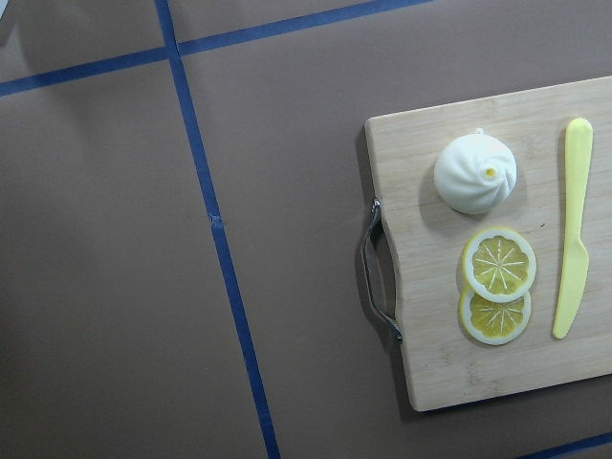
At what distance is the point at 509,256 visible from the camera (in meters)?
0.35

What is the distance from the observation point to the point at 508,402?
373mm

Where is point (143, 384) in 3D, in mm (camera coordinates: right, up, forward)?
(-130, -123, 357)

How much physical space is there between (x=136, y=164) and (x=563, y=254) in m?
0.35

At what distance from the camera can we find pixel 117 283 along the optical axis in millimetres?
350

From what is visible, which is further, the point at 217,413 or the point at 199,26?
the point at 217,413

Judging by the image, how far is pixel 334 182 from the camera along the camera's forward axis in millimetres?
354

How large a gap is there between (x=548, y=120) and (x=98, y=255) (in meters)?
0.37

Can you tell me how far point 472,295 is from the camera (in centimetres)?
35.2

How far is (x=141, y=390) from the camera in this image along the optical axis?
0.36m

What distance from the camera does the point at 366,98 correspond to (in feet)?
1.15

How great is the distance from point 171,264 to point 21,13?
21.9 cm

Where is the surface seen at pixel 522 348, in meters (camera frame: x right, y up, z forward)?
(0.176, -0.095, 0.362)

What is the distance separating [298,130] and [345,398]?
0.725ft

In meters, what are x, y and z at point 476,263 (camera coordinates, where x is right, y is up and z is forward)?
(0.133, -0.025, 0.349)

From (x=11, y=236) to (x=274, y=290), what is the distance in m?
0.21

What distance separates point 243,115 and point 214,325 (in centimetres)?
16.8

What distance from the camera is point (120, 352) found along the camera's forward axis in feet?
1.16

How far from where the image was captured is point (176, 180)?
34.7 cm
